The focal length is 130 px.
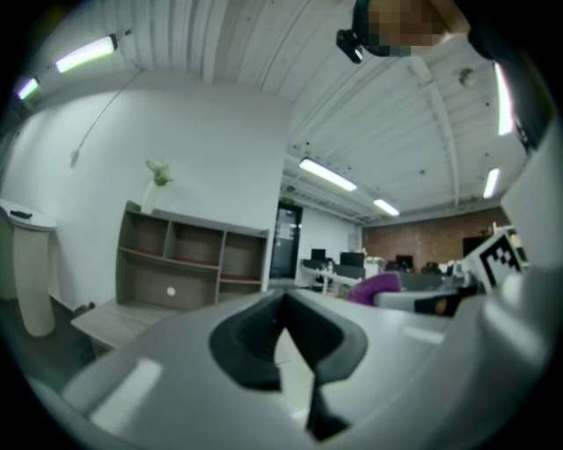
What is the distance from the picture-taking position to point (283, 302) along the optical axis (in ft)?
0.334

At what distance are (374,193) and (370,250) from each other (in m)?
2.752

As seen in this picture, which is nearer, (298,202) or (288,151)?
(288,151)

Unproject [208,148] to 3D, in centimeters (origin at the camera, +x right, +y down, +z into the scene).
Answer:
(-54.3, -56.1, 81.4)

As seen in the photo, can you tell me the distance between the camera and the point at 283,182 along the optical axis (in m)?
2.971

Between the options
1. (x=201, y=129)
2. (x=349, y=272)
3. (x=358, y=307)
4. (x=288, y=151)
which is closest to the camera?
(x=358, y=307)

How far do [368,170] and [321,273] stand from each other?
2.374m

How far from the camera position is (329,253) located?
4.392 meters

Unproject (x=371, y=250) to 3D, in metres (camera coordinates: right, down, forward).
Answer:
(3.540, 1.044, 4.645)

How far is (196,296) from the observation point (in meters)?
0.685

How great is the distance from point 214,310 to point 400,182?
3.586m

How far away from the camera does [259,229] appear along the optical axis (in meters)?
0.880

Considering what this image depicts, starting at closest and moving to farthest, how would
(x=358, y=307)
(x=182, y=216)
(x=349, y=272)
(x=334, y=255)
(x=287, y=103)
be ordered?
(x=358, y=307) → (x=182, y=216) → (x=287, y=103) → (x=349, y=272) → (x=334, y=255)

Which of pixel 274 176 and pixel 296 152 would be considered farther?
pixel 296 152

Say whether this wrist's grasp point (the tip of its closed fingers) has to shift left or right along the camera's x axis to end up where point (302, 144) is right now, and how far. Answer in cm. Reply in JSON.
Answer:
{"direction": "right", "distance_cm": 30.9}

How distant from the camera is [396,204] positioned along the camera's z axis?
3.262m

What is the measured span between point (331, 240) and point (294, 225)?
1.486 m

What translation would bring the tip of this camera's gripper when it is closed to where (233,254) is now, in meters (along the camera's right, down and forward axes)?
(-0.324, 0.139, 0.706)

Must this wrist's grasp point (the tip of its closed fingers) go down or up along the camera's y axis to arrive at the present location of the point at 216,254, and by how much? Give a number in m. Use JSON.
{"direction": "down", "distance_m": 0.133}

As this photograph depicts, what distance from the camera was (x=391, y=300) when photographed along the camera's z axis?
0.118 metres

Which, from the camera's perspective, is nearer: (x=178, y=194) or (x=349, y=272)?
(x=178, y=194)

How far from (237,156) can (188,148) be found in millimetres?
368

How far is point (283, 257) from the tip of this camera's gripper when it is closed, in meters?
3.886

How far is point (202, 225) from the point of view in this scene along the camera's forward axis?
2.138ft

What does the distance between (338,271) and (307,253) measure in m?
1.546

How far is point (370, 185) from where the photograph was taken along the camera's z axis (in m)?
2.712

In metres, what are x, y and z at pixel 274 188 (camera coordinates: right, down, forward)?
(-0.066, -0.282, 1.006)
